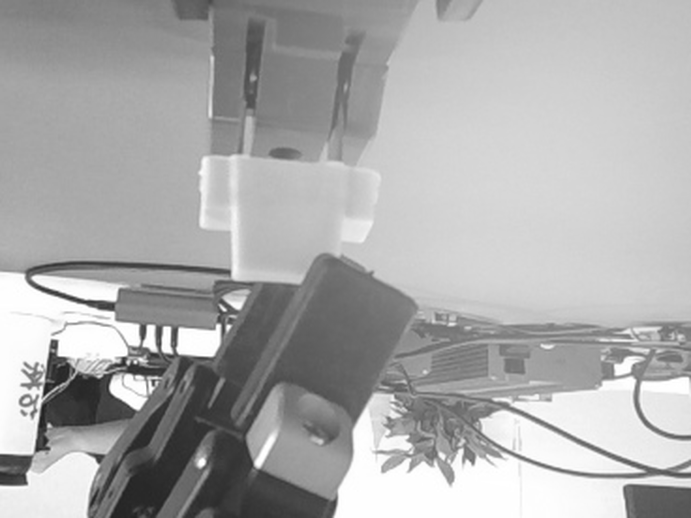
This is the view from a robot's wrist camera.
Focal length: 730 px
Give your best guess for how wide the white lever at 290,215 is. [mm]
30
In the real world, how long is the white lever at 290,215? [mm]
42
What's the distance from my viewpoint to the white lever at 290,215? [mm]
172
